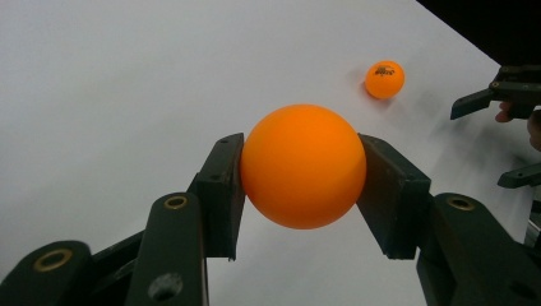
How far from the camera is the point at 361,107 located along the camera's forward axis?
0.30 metres

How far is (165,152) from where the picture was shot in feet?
0.71

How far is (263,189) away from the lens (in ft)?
0.28

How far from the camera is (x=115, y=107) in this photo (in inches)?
8.77

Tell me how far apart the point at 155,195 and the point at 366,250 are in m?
0.17

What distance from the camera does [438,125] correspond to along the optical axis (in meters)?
0.33

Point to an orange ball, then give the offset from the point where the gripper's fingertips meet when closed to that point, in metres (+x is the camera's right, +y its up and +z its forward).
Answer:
[304,166], offset (0.000, -0.002, -0.031)

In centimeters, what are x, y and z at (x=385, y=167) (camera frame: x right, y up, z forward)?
(3.4, -0.4, 8.1)

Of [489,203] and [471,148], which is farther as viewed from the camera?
[471,148]

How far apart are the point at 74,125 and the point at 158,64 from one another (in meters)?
0.09

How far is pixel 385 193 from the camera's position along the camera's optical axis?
80mm

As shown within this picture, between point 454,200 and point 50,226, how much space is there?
0.22m

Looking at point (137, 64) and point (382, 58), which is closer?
point (137, 64)

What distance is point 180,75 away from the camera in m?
0.25

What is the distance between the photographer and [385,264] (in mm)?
229

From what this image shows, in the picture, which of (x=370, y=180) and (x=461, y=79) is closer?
(x=370, y=180)

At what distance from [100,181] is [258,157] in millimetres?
162

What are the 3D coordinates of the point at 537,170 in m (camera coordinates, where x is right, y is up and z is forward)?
(0.227, -0.015, 0.234)
